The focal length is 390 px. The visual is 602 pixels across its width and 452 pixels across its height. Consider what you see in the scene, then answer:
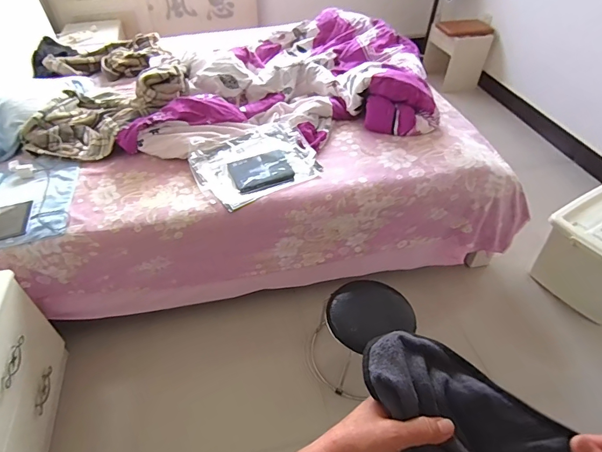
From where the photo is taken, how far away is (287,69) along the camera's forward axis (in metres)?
1.700

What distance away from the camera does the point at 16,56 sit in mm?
1728

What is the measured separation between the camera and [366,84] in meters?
1.549

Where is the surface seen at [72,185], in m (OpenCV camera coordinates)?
(-0.814, -0.146, 1.334)

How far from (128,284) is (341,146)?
940 mm

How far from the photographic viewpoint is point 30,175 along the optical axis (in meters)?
1.355

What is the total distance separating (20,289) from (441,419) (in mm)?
1243

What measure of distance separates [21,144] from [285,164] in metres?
1.021

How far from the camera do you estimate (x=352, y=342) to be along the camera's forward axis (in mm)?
1198

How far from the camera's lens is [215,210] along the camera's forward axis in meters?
1.282

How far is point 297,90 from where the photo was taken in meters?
1.740

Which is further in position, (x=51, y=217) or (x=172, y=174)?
(x=172, y=174)

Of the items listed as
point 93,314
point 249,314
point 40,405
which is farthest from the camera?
point 249,314

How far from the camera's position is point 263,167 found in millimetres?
1384

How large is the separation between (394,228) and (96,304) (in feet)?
3.659

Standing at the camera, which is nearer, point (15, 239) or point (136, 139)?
point (15, 239)

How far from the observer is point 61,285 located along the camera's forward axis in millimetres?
1268

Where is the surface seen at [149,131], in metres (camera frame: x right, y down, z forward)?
(-0.560, -0.348, 1.412)

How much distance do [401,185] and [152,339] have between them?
1.083 meters

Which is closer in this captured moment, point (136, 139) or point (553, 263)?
point (136, 139)

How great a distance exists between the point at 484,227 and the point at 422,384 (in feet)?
4.215

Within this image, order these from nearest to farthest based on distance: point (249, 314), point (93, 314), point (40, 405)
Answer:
point (40, 405) → point (93, 314) → point (249, 314)

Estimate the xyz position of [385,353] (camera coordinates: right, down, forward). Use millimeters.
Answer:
(82, 126, 389)
